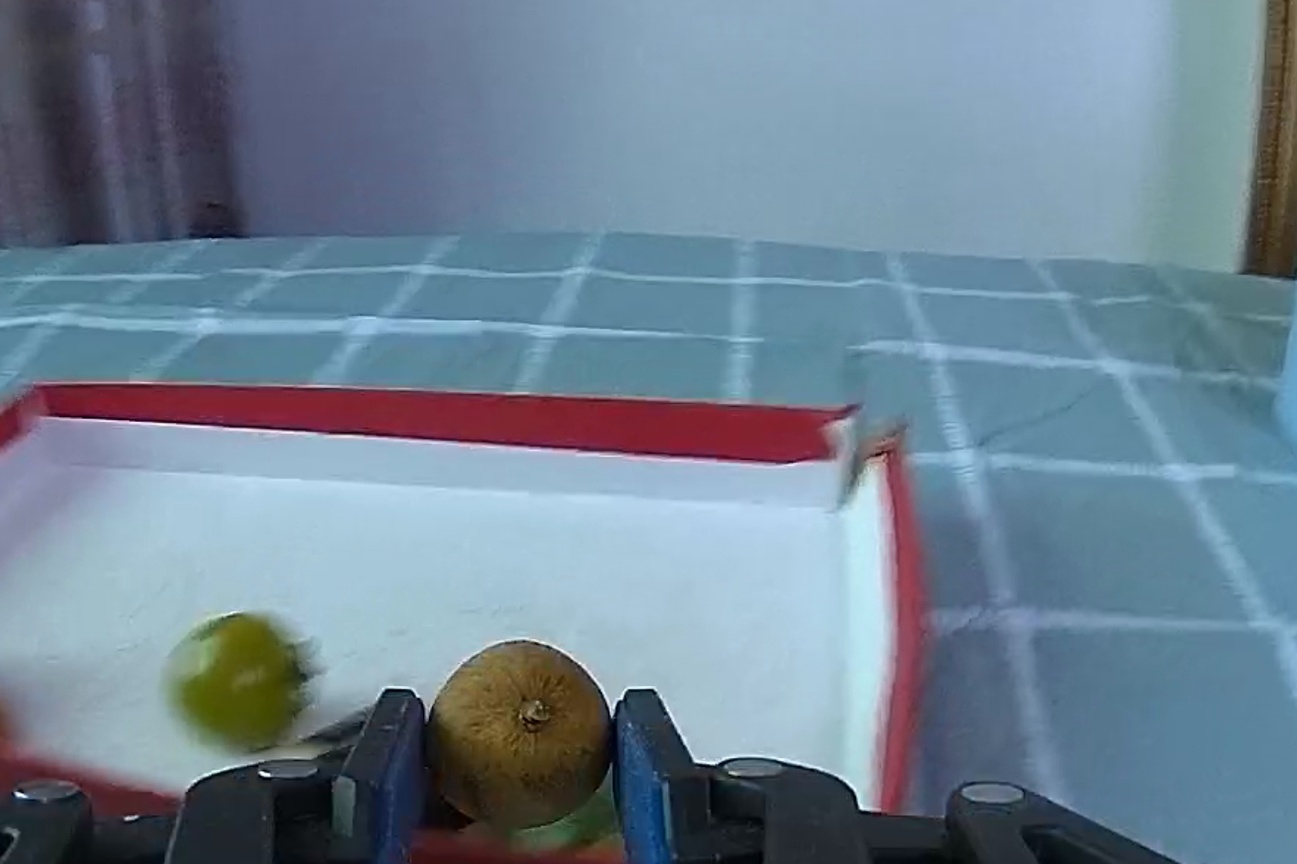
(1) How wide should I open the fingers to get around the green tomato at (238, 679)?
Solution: Looks like 34 mm.
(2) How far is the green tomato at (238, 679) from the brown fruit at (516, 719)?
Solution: ~146 mm
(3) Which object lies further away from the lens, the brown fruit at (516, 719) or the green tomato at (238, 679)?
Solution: Farther: the green tomato
